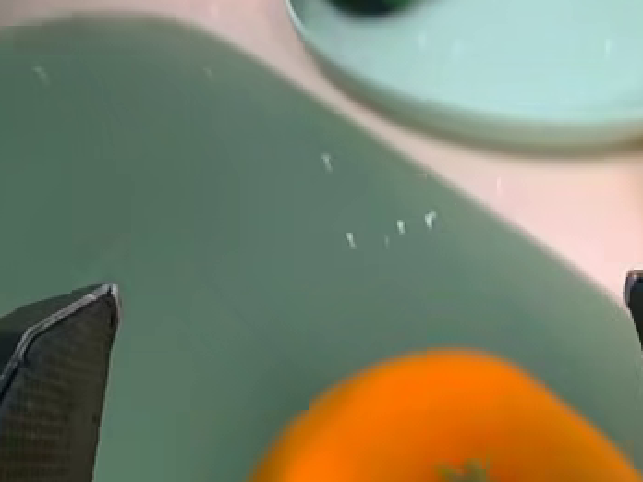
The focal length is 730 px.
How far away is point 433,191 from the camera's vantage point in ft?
0.790

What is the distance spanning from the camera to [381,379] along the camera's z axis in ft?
0.422

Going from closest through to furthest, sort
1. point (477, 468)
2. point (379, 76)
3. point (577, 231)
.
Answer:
point (477, 468) → point (577, 231) → point (379, 76)

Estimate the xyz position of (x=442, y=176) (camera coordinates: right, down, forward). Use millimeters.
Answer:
(41, -22, 249)

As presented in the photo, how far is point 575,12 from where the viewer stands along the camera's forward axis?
322mm

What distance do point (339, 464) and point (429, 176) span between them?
0.147 m

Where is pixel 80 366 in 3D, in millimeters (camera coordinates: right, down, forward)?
(-28, 15, 84)

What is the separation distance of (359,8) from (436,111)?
0.084m

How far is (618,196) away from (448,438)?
0.155 meters

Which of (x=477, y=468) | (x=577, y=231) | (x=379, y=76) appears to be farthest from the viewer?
(x=379, y=76)

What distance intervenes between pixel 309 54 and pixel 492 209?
0.107 meters

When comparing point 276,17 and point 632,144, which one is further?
point 276,17

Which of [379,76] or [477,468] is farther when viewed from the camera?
[379,76]

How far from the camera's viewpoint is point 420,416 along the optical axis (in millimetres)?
120

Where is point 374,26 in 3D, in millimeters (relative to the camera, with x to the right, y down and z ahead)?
(22, -91, 314)

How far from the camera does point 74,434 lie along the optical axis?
81mm

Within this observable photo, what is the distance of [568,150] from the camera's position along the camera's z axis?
0.260 meters

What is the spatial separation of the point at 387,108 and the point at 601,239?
0.088 m

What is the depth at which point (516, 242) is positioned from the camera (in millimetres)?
225

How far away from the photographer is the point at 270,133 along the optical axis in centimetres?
26.1

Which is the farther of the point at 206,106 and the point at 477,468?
the point at 206,106

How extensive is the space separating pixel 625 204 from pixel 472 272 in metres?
0.064

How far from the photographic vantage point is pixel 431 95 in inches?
10.99
